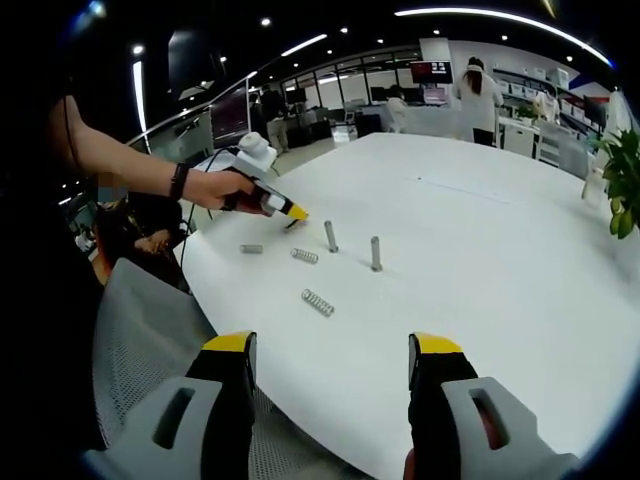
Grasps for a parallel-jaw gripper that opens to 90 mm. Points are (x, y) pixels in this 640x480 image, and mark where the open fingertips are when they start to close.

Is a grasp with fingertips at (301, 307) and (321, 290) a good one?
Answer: Yes

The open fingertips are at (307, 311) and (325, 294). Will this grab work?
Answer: Yes

